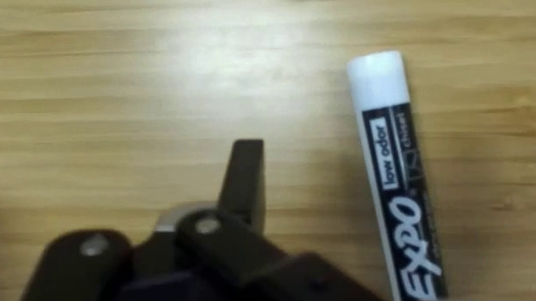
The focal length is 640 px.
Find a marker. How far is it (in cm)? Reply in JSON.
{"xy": [399, 178], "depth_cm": 19.2}
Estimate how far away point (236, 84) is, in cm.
21.9
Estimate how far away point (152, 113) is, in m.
0.222
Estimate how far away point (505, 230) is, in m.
0.208
